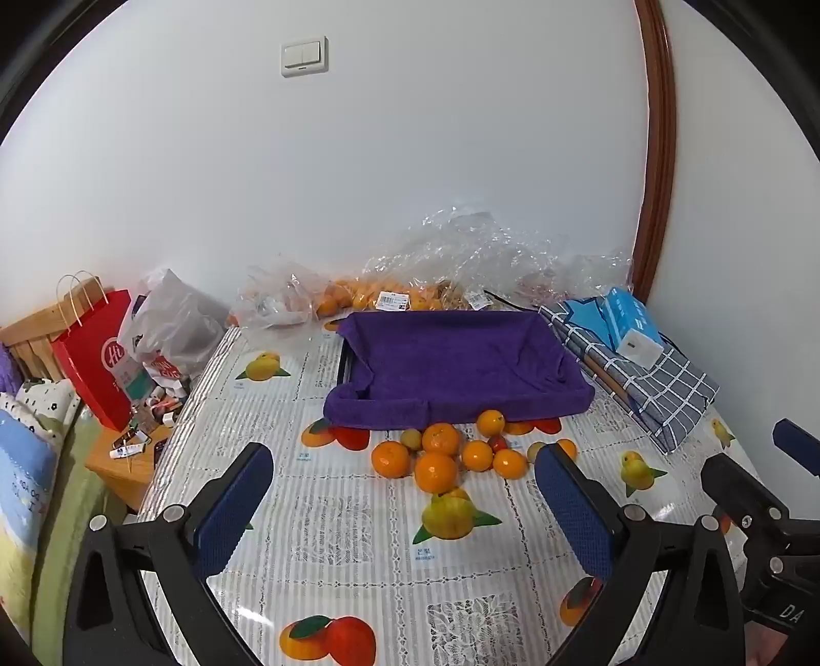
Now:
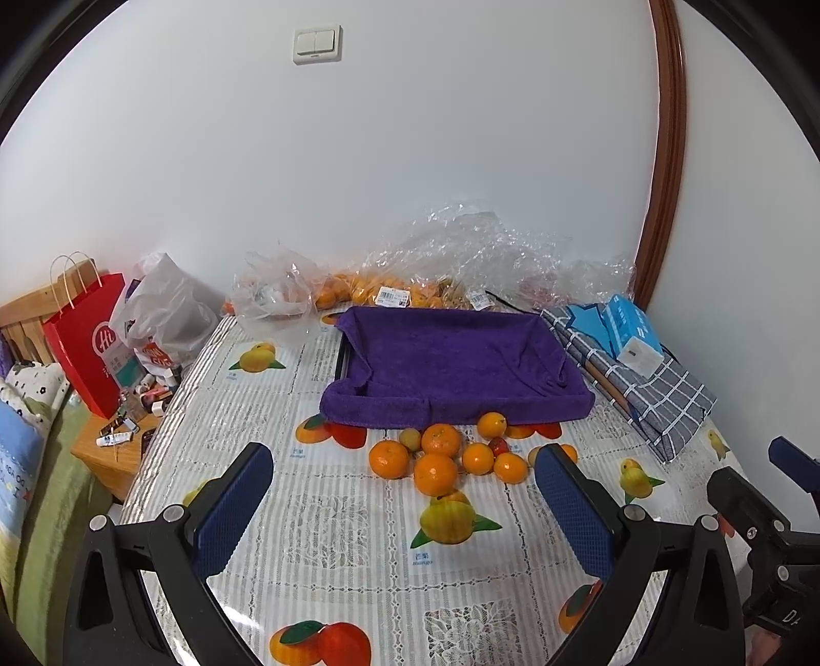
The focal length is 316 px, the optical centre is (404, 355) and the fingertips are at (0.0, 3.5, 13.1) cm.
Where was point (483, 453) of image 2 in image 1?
[482, 450]
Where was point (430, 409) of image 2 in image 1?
[429, 409]
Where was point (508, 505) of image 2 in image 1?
[508, 500]
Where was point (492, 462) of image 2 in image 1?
[491, 459]
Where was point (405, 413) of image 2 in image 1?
[406, 414]
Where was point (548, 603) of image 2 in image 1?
[548, 595]
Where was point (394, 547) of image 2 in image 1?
[397, 544]
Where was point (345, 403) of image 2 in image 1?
[347, 407]
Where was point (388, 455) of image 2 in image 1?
[389, 455]
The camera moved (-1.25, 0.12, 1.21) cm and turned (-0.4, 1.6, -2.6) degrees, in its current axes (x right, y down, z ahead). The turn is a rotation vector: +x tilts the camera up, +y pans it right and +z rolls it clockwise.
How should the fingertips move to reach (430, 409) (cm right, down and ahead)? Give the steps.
Same point in image 1: (429, 409)
Lens distortion: small
With the camera's turn undone = (429, 409) rotated by (0.4, -1.6, 2.6) degrees = (418, 408)
Disparity in x = 418 - 430 = -12 px
Pixels from centre = 418 - 404 = 14 px
Depth = (focal length * move right - pixels from centre * move ahead) / disparity = (316 * (-1.25) - 14 * 1.21) / (-12) = (-395 - 16.94) / (-12) = -411.94 / (-12) = 34.3 cm
Right of the camera = (x - centre x) * depth / focal length = (430 - 404) * 34.3 / 316 = 2.8 cm
Down from the camera = (y - centre y) * depth / focal length = (409 - 355) * 34.3 / 316 = 5.9 cm
Offset = (right, down, depth) - fingertips = (2.8, 5.9, 34.3) - (0.0, 3.5, 13.1) = (2.8, 2.4, 21.2) cm
Would the fingertips close on that exact spot? no
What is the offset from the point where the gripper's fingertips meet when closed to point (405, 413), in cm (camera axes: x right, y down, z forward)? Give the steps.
Same point in image 1: (406, 414)
Lens distortion: too large to triangulate
Depth by eye ~ 34.7 cm
Right of the camera = (x - centre x) * depth / focal length = (405 - 404) * 34.7 / 316 = 0.1 cm
Down from the camera = (y - centre y) * depth / focal length = (413 - 355) * 34.7 / 316 = 6.4 cm
Offset = (right, down, depth) - fingertips = (0.1, 6.4, 34.7) - (0.0, 3.5, 13.1) = (0.1, 2.9, 21.6) cm
Would the fingertips close on that exact spot? no
